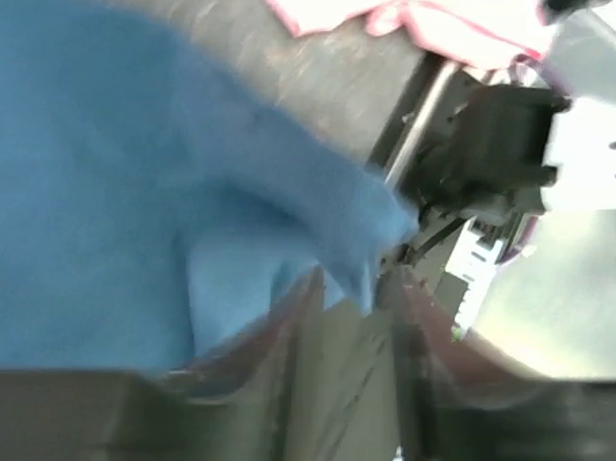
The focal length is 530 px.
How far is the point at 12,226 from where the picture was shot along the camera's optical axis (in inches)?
14.60

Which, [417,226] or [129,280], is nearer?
[129,280]

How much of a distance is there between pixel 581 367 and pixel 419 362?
19.51 inches

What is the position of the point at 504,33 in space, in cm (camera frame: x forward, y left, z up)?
(45.5, -17.6, 17.8)

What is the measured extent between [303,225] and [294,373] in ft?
1.076

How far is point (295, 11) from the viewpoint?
0.418 meters

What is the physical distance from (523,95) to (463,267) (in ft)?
0.602

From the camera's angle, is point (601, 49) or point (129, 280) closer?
point (129, 280)

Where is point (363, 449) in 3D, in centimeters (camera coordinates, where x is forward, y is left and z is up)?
(43.0, -4.5, -17.6)

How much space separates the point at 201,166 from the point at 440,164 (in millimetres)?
181

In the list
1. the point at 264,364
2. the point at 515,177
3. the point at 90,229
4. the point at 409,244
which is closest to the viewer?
the point at 264,364

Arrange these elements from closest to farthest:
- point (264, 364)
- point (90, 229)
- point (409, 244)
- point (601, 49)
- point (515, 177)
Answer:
point (264, 364)
point (515, 177)
point (90, 229)
point (409, 244)
point (601, 49)

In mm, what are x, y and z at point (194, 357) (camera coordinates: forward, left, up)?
(398, 82, -92)

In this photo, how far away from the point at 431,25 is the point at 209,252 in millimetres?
261

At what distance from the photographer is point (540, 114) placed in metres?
0.316

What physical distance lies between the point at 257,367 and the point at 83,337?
33.6cm

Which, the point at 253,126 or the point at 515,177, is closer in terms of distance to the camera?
the point at 515,177

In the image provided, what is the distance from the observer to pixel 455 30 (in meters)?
0.439

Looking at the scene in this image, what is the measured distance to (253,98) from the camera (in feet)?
1.367

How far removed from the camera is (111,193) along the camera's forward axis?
38.8 centimetres

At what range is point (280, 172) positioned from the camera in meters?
0.403

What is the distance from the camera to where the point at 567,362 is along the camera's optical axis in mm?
490

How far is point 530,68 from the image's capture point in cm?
48.6
